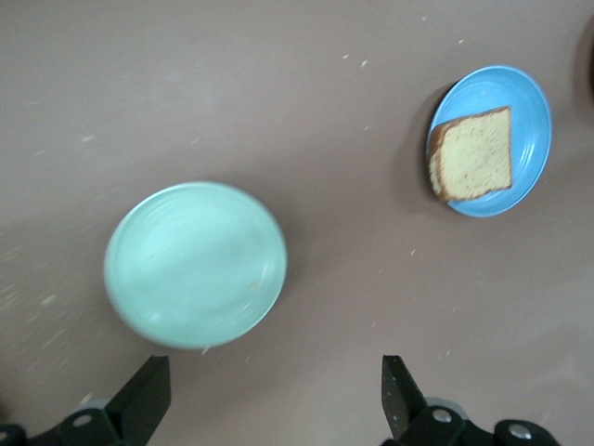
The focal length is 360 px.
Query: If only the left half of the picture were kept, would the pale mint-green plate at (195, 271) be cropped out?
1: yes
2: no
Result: 2: no
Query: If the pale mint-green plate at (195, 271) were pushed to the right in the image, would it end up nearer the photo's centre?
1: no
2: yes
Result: 2: yes
